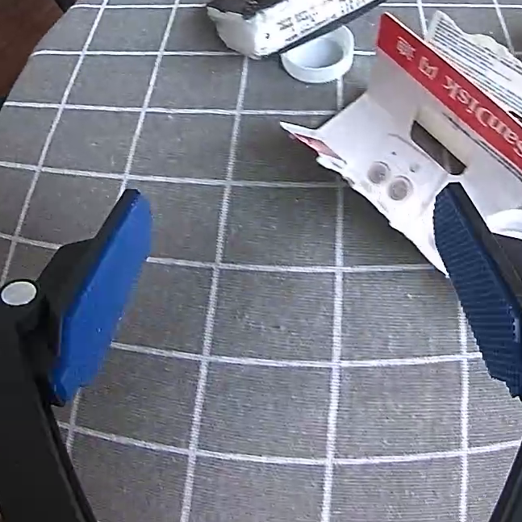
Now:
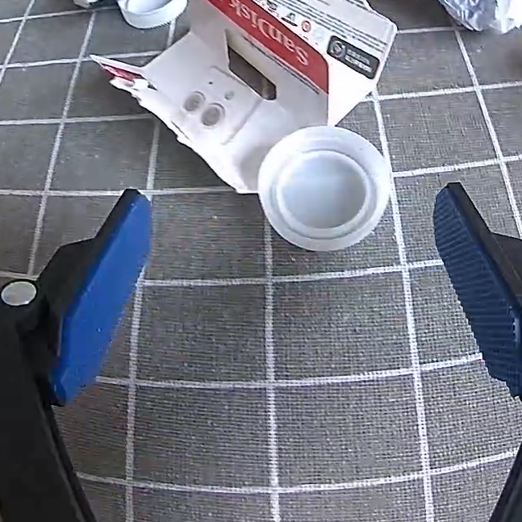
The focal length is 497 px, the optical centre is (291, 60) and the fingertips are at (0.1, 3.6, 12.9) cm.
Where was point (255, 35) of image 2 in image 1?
[464, 120]
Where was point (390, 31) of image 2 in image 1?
out of view
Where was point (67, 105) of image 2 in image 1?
[230, 165]
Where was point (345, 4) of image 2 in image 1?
out of view
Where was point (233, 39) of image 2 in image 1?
[425, 112]
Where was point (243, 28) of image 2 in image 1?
[449, 108]
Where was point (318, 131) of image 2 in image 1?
[514, 213]
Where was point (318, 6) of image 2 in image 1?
[498, 80]
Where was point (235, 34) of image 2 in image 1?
[431, 109]
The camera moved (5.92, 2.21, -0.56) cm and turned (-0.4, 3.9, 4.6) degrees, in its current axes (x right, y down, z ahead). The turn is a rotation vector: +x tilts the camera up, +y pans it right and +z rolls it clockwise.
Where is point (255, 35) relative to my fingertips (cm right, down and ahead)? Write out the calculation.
Same point in image 1: (464, 120)
Lens distortion: small
With the camera's turn undone = (464, 120) rotated by (0.4, -3.9, -4.6) degrees = (431, 103)
Shift in x = 431 - 255 = 176 px
Pixels from centre = 431 - 291 = 140 px
Depth = (focal length * move right - pixels from centre * move ahead) / shift = (497 * 5.92 - 140 * (-0.56)) / 176 = (2942.24 - (-78.4)) / 176 = 3020.64 / 176 = 17.2 cm
Right of the camera = (x - centre x) * depth / focal length = (255 - 291) * 17.2 / 497 = -1.2 cm
Down from the camera = (y - centre y) * depth / focal length = (35 - 60) * 17.2 / 497 = -0.9 cm
From the fingertips = (right, down, depth) - fingertips = (-1.2, -0.9, 17.2) - (0.1, 3.6, 12.9) = (-1.3, -4.5, 4.3) cm
If I closed now, would that point be between the fingertips? no
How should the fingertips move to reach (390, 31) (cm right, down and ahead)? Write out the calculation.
Same point in image 1: out of view, so can't triangulate
Estimated depth ~ 17.8 cm
Right of the camera = (x - centre x) * depth / focal length = (390 - 291) * 17.8 / 497 = 3.5 cm
Down from the camera = (y - centre y) * depth / focal length = (31 - 60) * 17.8 / 497 = -1.0 cm
From the fingertips = (right, down, depth) - fingertips = (3.5, -1.0, 17.8) - (0.1, 3.6, 12.9) = (3.4, -4.6, 4.9) cm
If I closed now, would that point be between the fingertips? no
